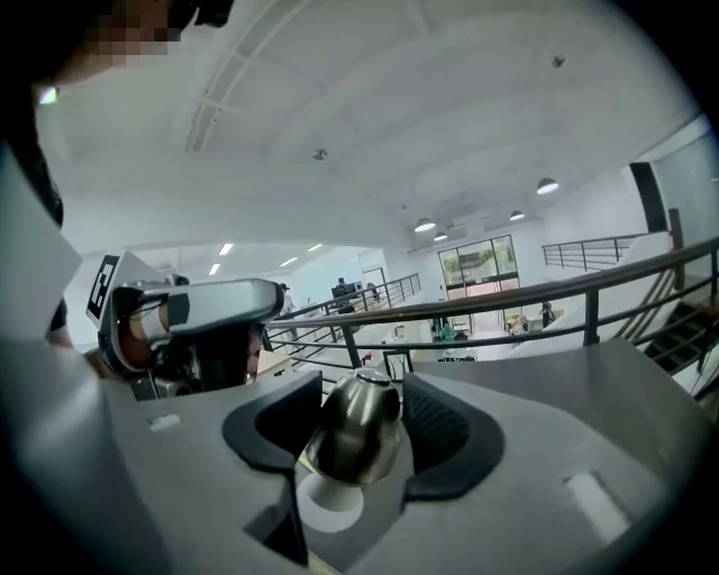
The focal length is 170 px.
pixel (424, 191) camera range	4290 mm
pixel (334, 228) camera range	3338 mm
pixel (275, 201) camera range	2275 mm
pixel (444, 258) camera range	6949 mm
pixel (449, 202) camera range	5016 mm
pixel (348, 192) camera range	3660 mm
